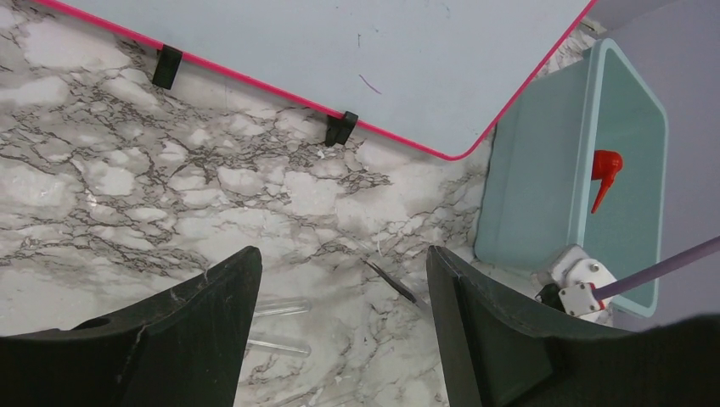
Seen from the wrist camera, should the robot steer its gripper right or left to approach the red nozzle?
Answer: right
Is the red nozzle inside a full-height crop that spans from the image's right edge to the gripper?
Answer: yes
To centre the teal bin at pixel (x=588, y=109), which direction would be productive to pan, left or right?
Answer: right
